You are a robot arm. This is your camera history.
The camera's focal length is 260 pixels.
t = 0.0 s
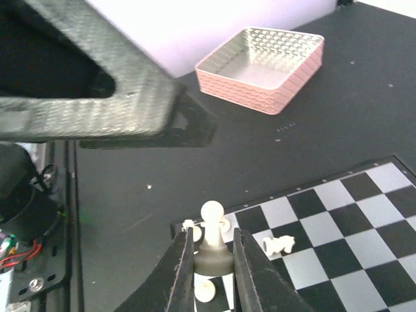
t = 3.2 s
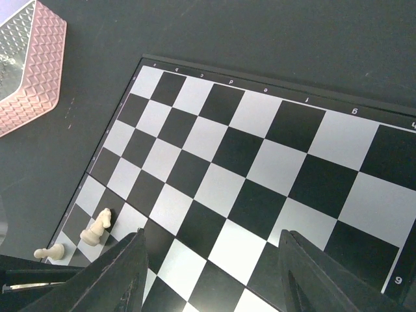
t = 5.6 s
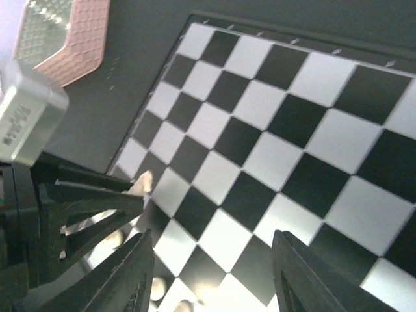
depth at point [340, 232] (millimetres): 142
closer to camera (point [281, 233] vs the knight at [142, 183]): point [281, 233]
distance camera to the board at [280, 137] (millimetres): 174
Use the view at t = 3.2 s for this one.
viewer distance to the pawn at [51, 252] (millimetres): 240
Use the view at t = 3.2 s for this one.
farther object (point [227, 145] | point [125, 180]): point [125, 180]
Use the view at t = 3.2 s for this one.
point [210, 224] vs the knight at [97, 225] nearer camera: point [210, 224]
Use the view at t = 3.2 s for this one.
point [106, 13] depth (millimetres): 366
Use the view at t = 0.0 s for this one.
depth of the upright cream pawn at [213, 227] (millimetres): 88
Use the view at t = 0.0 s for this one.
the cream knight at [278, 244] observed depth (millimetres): 251
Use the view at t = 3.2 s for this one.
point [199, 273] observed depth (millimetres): 179
